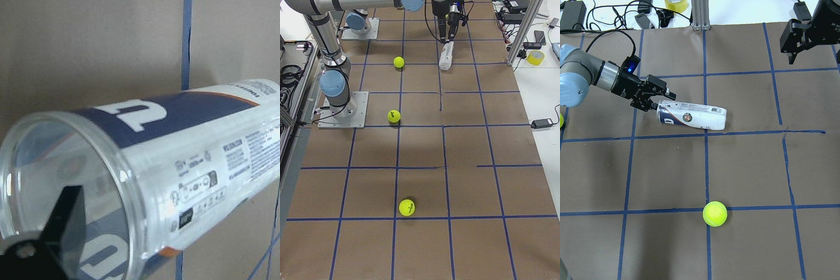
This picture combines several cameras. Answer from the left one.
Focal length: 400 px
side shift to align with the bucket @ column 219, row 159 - right by 16 mm
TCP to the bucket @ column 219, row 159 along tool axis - 22 mm
